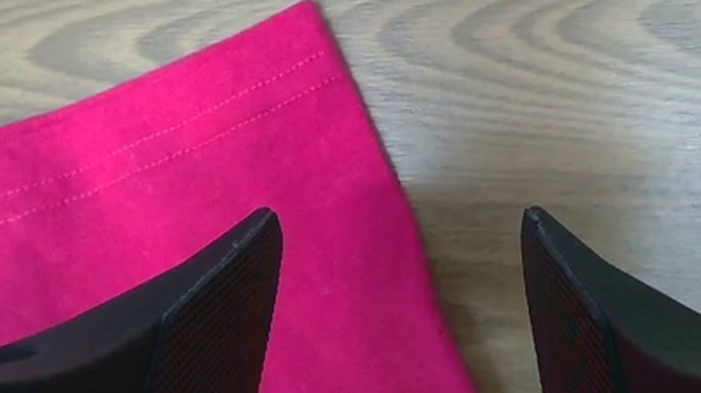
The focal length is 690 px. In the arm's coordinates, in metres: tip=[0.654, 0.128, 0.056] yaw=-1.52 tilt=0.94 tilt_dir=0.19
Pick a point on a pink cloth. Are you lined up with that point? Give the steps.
Pink cloth: pixel (0, 232)
Spot straight below the gripper: (425, 212)
Offset right in the picture: about -0.119 m
Offset up in the picture: about -0.004 m
Picture right, in the arm's axes = (cos(yaw), sin(yaw)) = (cos(-1.52), sin(-1.52)) = (0.051, -0.999)
Picture up, in the arm's axes = (-sin(yaw), cos(yaw)) = (0.999, 0.051)
Move = offset right * picture right + offset up * picture up = -0.119 * (0.051, -0.999) + (-0.004) * (0.999, 0.051) = (-0.010, 0.119) m
Goal = tip + move = (0.654, 0.128) + (-0.010, 0.119) = (0.644, 0.247) m
Distance to move = sqrt((-0.010)^2 + 0.119^2) = 0.119 m
Lined up (within 0.02 m)? 0.119 >= 0.02, so no
